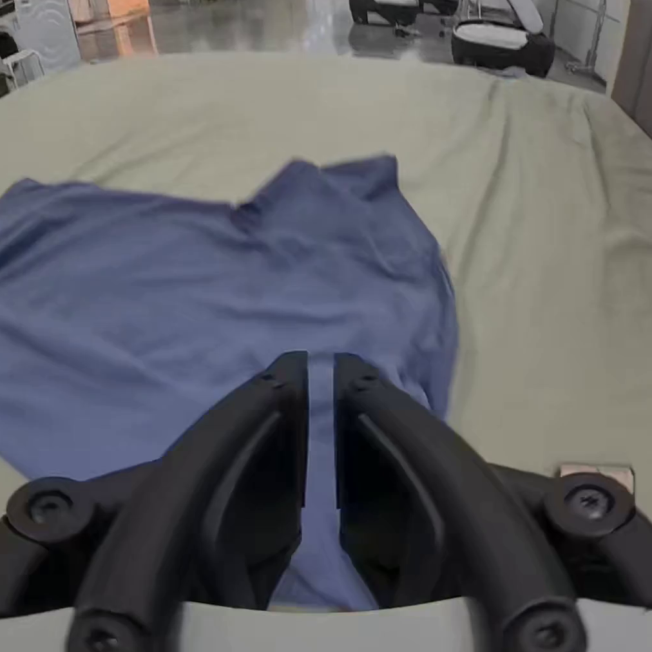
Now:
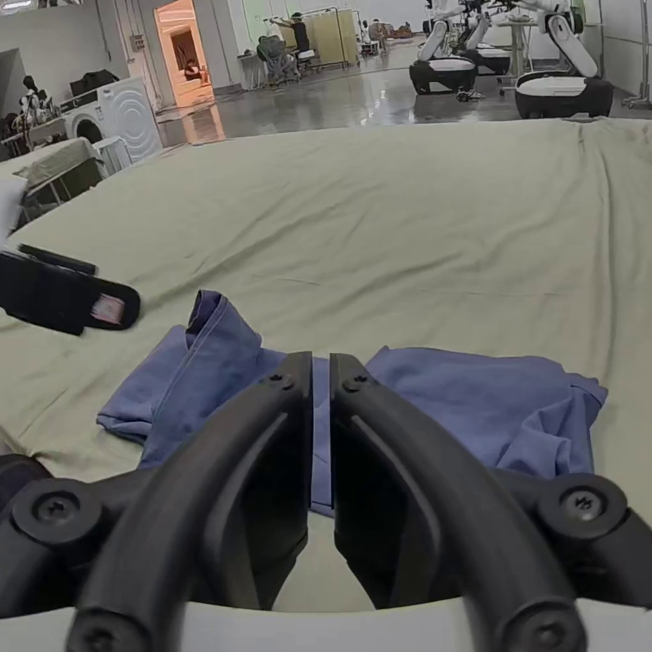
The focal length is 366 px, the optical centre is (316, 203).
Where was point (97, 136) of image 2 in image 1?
[12, 50]
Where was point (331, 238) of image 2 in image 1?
[159, 183]
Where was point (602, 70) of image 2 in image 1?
[551, 30]
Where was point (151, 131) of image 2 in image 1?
[70, 43]
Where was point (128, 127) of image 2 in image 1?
[46, 39]
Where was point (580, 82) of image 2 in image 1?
[521, 36]
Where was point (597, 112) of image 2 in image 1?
[534, 70]
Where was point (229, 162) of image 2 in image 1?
[110, 84]
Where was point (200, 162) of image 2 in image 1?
[85, 84]
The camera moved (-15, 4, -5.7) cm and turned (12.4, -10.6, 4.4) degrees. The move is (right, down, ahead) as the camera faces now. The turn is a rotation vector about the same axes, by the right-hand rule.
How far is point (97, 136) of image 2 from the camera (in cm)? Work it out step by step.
In image 1: (12, 50)
Lens distortion: too large to triangulate
Depth ≈ 264.1 cm
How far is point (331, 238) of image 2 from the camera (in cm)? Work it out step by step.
In image 1: (159, 183)
Lens distortion: too large to triangulate
Depth ≈ 57.4 cm
